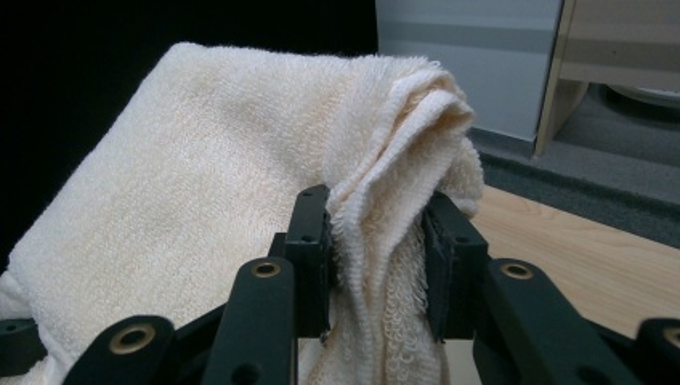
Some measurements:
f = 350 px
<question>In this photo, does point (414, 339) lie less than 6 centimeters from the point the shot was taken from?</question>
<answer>nope</answer>
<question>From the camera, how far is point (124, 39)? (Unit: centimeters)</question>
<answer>around 77 centimeters</answer>
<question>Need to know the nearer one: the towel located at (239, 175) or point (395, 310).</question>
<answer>point (395, 310)</answer>
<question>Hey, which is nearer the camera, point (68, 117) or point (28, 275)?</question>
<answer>point (28, 275)</answer>
